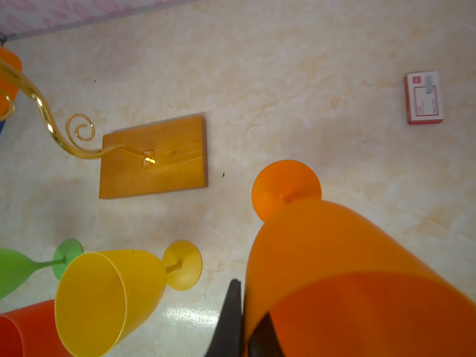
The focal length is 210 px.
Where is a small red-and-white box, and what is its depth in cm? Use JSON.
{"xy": [422, 82], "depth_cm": 29.9}
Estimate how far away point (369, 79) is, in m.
0.329
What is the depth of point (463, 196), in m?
0.274
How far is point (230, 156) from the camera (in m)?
0.361
